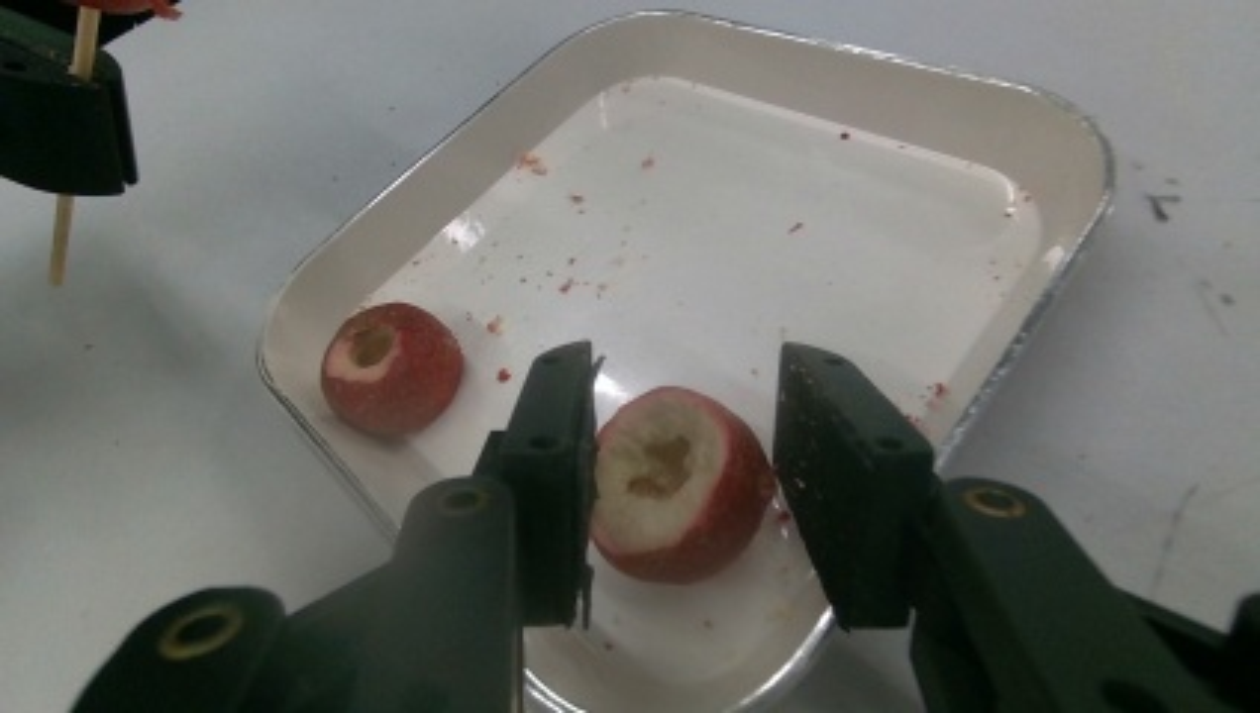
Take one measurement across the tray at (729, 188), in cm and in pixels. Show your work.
True span ≈ 18.1 cm
Opposite edges: (278, 301), (1107, 198)
Span in pixels = √((1107 - 278)² + (301 - 198)²) = 835 px
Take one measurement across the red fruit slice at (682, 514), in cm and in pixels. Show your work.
True span ≈ 2.7 cm
Opposite edges: (677, 583), (692, 391)
Span in pixels = √((692 - 677)² + (583 - 391)²) = 193 px
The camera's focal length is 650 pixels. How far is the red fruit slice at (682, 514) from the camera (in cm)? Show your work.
Distance = focal length · true span / span in pixels = 650 · 2.7 / 193 = 9.1 cm
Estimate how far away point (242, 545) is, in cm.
14.7
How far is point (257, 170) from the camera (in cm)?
24.0
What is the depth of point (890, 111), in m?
0.16
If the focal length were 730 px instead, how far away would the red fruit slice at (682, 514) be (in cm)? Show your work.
Distance = focal length · true span / span in pixels = 730 · 2.7 / 193 = 10.2 cm
